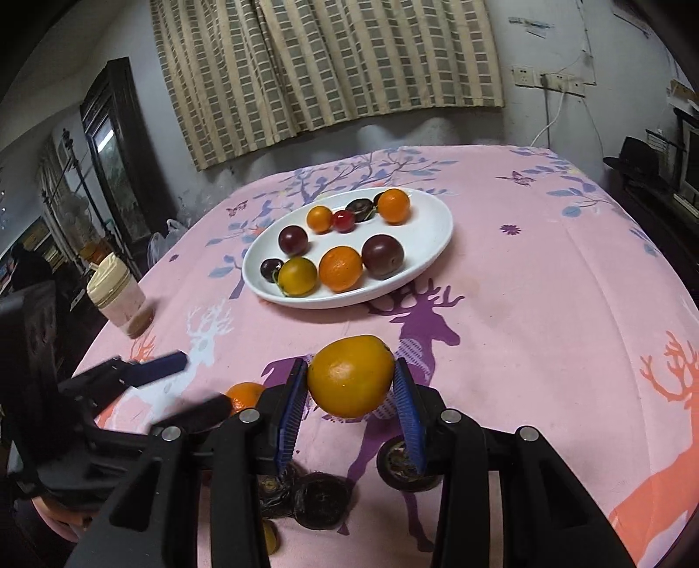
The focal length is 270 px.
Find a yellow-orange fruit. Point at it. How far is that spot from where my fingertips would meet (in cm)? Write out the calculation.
Where the fingertips would meet: at (353, 372), depth ≈ 12.9 cm
Yellow-orange fruit: at (352, 376), depth ≈ 10.4 cm
Ahead = object depth − fingertip depth = 10.4 − 12.9 = -2.5 cm
Right of the fingertips ≈ -0.1 cm
Down from the fingertips ≈ -0.5 cm
Distance = √(ahead² + right² + down²) = √((-2.5)² + (-0.1)² + (-0.5)²) = 2.6 cm
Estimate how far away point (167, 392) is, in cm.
22.8
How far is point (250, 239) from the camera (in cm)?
43.9
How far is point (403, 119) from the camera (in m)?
0.875
